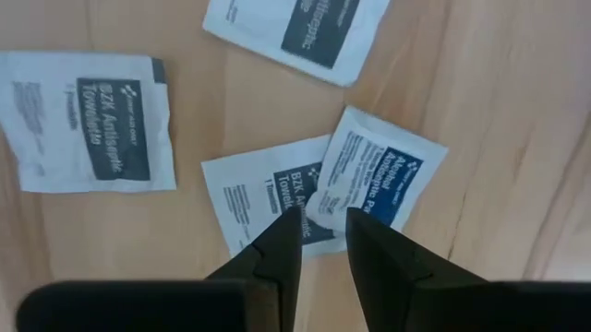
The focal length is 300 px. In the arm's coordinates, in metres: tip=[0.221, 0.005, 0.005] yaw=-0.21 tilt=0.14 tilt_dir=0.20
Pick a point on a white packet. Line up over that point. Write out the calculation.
White packet: pixel (85, 112)
Going straight down, the gripper lands at: (316, 200)
Offset right in the image ≈ -0.081 m
Offset up in the image ≈ 0.038 m
Image right, in the arm's axes = (cos(yaw), sin(yaw)) = (cos(-0.21), sin(-0.21)) = (0.978, -0.208)
Image up, in the arm's axes = (-sin(yaw), cos(yaw)) = (0.208, 0.978)
Move = offset right · image right + offset up · image up = -0.081 · (0.978, -0.208) + 0.038 · (0.208, 0.978) = (-0.071, 0.054) m
New position = tip + move = (0.221, 0.005) + (-0.071, 0.054) = (0.150, 0.059) m
Length of the move = √((-0.071)² + 0.054²) = 0.089 m
Lined up to begin with (within 0.02 m)? 0.089 ≥ 0.02, so no
